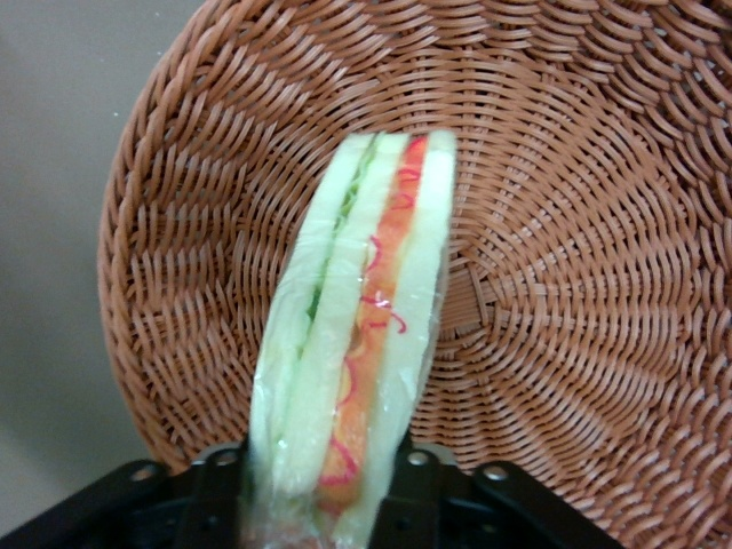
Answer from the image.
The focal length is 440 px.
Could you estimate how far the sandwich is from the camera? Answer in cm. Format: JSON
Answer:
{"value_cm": 12.7}
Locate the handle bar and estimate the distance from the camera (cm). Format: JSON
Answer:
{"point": null, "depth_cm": null}
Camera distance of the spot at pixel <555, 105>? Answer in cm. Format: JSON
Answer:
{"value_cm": 18.5}
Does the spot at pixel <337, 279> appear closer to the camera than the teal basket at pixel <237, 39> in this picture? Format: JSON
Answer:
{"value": null}
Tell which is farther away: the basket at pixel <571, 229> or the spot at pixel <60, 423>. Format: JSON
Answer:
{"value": "spot at pixel <60, 423>"}
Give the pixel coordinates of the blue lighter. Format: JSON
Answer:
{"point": null}
